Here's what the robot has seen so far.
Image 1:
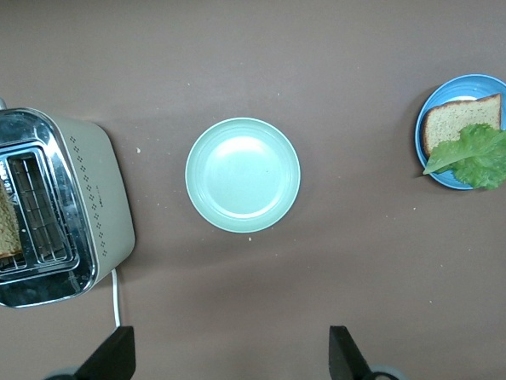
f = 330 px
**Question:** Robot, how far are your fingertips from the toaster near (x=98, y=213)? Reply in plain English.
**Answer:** The gap is 36.0cm.

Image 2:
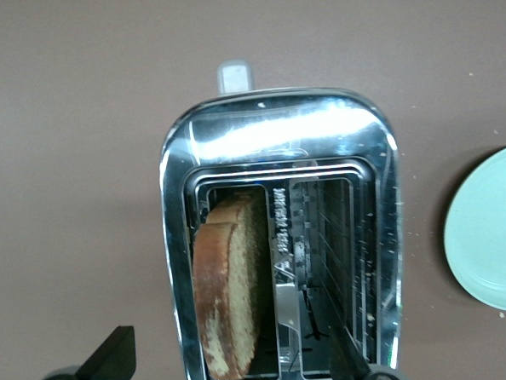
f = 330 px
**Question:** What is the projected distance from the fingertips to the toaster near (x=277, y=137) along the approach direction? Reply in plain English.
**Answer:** Roughly 3.8cm.

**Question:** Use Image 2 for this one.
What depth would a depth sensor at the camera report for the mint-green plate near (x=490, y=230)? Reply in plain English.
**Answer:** The camera is 38.1cm from the mint-green plate near (x=490, y=230).

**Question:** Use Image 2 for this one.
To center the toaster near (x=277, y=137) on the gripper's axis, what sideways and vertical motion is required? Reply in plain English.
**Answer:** About 2.4cm right and 10.1cm up.

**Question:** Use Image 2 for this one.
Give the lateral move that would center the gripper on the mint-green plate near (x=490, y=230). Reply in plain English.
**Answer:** 28.5cm right, roughly.

